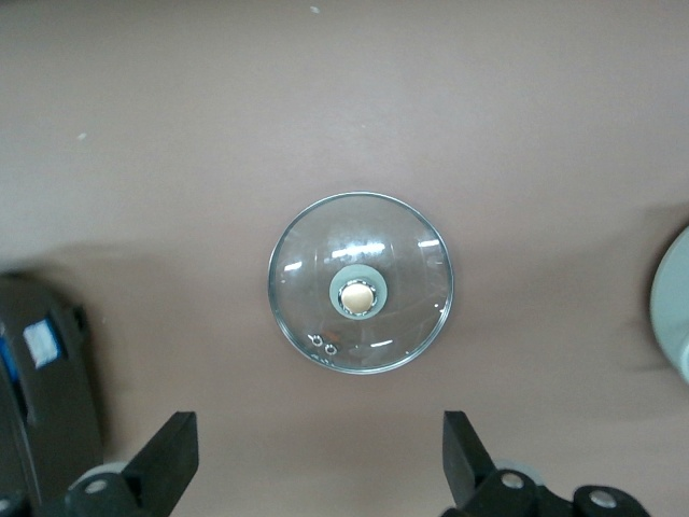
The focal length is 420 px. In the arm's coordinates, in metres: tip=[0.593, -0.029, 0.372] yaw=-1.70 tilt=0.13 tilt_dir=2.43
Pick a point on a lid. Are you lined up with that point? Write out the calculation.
Lid: pixel (360, 275)
Spot straight below the gripper: (360, 254)
Gap right in the picture: about -0.001 m
Gap up in the picture: about -0.024 m
Picture right, in the arm's axes = (cos(yaw), sin(yaw)) = (cos(-1.70), sin(-1.70)) = (-0.129, -0.992)
Picture up, in the arm's axes = (-sin(yaw), cos(yaw)) = (0.992, -0.129)
Move = gap right * picture right + gap up * picture up = -0.001 * (-0.129, -0.992) + (-0.024) * (0.992, -0.129) = (-0.024, 0.004) m
New position = tip + move = (0.593, -0.029) + (-0.024, 0.004) = (0.569, -0.025) m
Length of the move = sqrt((-0.024)^2 + 0.004^2) = 0.024 m
Lined up (within 0.02 m)? 0.024 >= 0.02, so no
